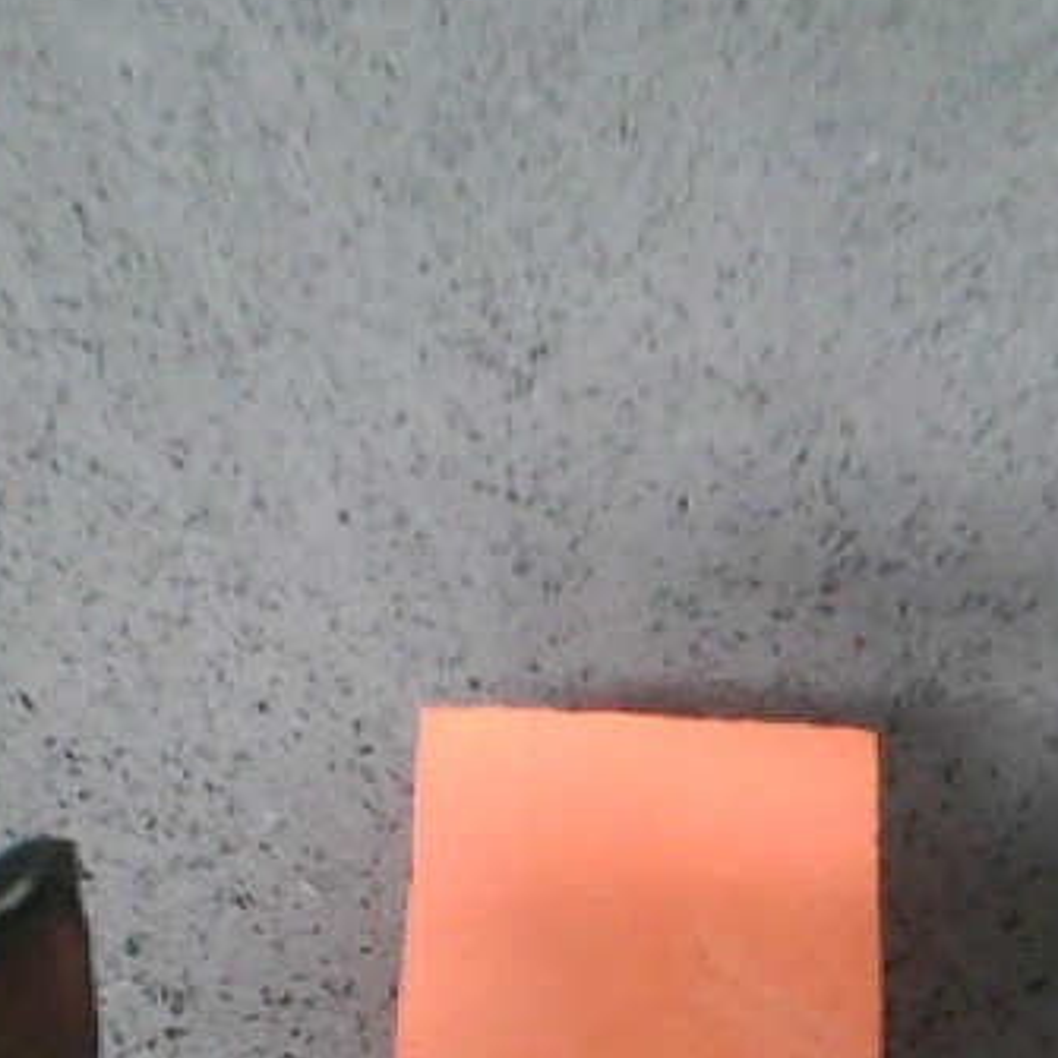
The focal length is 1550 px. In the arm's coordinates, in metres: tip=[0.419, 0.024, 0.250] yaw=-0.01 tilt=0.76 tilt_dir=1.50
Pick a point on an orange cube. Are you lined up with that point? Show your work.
Orange cube: at (636, 1046)
Going straight down, the gripper lands at: (606, 1035)
Error right in the image ≈ 0.004 m
Error up in the image ≈ -0.001 m
Image right, in the arm's axes = (cos(yaw), sin(yaw)) = (cos(-0.01), sin(-0.01)) = (1.000, -0.010)
Image up, in the arm's axes = (-sin(yaw), cos(yaw)) = (0.010, 1.000)
Move = error right * image right + error up * image up = 0.004 * (1.000, -0.010) + (-0.001) * (0.010, 1.000) = (0.004, -0.001) m
New position = tip + move = (0.419, 0.024) + (0.004, -0.001) = (0.423, 0.023) m
Distance to move = sqrt(0.004^2 + (-0.001)^2) = 0.004 m
Lined up (within 0.02 m)? 0.004 < 0.02, so yes
